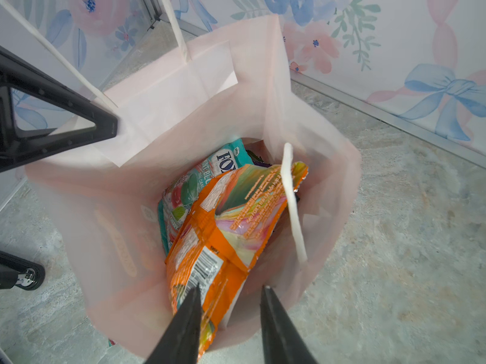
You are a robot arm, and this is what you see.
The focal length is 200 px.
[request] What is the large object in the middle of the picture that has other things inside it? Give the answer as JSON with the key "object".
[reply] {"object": "open bag with handles"}
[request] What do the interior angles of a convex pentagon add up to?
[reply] The interior angles of a convex pentagon add up to 540 degrees.
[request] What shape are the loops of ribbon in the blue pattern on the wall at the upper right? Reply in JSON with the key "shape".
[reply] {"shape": "bow"}
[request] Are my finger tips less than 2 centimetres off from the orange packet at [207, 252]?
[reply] no
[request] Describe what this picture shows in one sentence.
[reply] A black gripper is at the edge of an open, pale pinkish bag holding colourful packets, on a mottled grey surface beside a wall with a floral and ribbon pattern.
